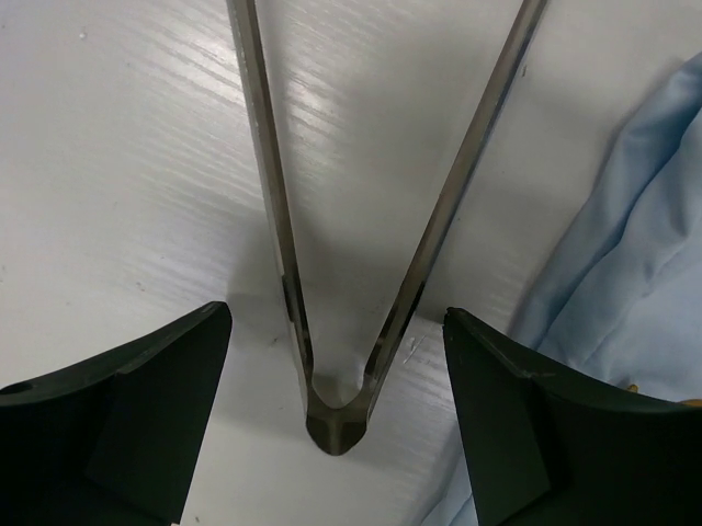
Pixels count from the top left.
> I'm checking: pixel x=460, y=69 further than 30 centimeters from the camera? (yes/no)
No
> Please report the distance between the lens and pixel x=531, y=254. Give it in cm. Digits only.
14.3
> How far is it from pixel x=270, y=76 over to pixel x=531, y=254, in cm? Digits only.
10.1
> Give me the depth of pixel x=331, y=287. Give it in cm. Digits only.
15.0
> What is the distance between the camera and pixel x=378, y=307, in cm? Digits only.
15.1
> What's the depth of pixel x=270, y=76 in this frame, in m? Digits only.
0.130
